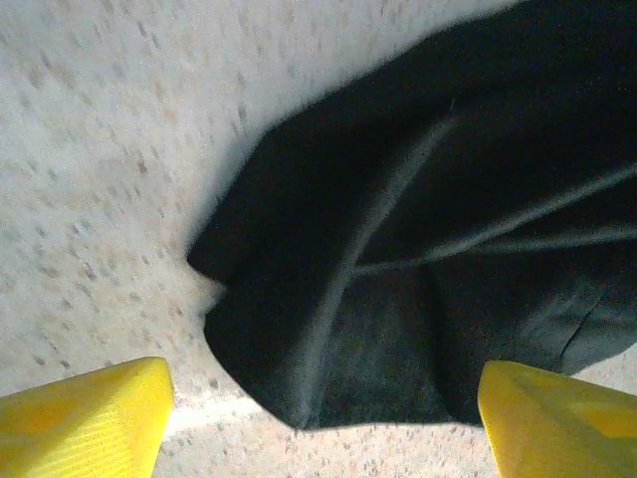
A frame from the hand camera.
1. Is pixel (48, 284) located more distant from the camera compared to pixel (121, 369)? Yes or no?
yes
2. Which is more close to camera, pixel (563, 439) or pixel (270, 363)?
pixel (563, 439)
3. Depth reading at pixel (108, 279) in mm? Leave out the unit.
131
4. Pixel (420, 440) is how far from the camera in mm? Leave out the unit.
205
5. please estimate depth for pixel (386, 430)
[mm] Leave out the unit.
193
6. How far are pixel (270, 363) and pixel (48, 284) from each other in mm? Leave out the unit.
77
